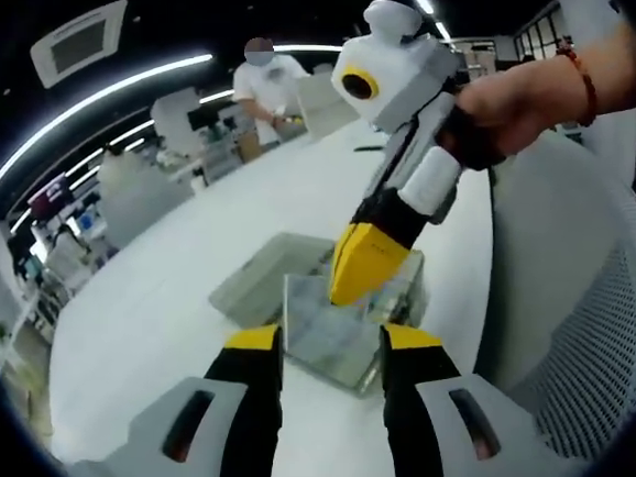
(1) The surface at column 153, row 233 is how far from the camera? A rough figure will do.
Solution: 79 centimeters or so.
(2) For this photo, is the surface at column 264, row 123 or the surface at column 250, row 182 closer to the camera?
Solution: The surface at column 250, row 182 is in front.
(3) Range to the surface at column 227, row 71? A rough figure will do.
Solution: Looks like 377 centimeters.
(4) What distance separates the surface at column 306, row 185 from the camera? A rough figure will do.
Solution: It's about 65 centimeters away.
(5) For this image, is the surface at column 171, row 87 less than 240 centimeters away from the camera? True or false?
Solution: false
(6) Camera-to-surface at column 324, row 210 range? A rough figure will do.
Solution: About 49 centimeters from the camera.
